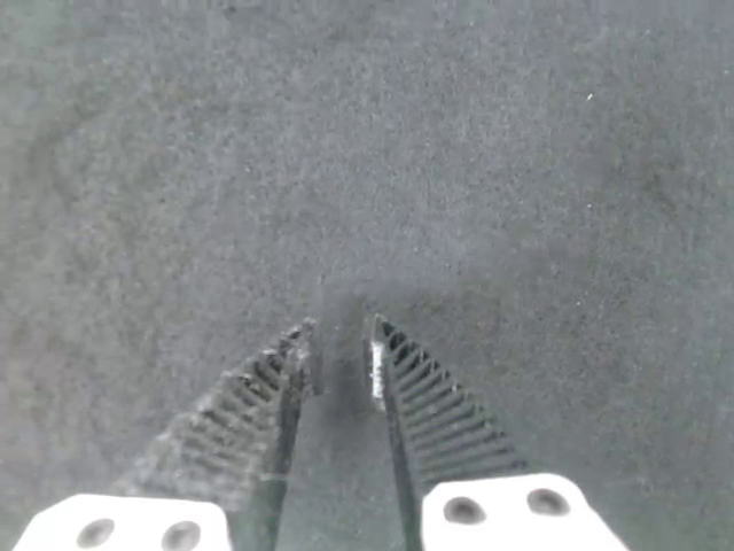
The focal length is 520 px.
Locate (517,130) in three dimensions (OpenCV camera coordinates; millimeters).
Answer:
(45, -39, 148)

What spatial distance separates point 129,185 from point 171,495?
3.35 inches

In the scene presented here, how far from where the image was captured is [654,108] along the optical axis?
15.3 centimetres

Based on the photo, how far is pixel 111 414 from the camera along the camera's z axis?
0.441ft

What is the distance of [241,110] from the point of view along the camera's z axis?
13.8 centimetres

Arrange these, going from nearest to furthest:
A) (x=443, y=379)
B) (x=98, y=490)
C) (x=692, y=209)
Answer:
(x=443, y=379), (x=98, y=490), (x=692, y=209)

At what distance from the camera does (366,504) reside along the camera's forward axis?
0.142 meters

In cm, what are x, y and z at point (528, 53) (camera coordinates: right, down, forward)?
(4.8, -6.1, 14.8)

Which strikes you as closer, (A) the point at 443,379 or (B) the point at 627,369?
(A) the point at 443,379

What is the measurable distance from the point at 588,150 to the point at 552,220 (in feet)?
0.076

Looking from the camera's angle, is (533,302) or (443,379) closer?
(443,379)

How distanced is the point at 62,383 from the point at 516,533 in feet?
0.379

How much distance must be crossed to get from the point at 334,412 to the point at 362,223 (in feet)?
0.171

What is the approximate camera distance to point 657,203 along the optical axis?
15.4 cm

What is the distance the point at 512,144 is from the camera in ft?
0.485

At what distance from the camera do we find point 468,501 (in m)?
0.076

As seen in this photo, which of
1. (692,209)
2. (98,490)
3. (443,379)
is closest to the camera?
(443,379)

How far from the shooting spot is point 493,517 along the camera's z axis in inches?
2.88

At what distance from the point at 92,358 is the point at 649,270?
15.6 centimetres

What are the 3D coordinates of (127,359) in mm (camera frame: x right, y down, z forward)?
(-60, 23, 135)

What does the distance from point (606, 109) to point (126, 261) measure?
0.458ft

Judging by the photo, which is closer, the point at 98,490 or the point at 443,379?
the point at 443,379

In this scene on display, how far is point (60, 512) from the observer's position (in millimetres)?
73
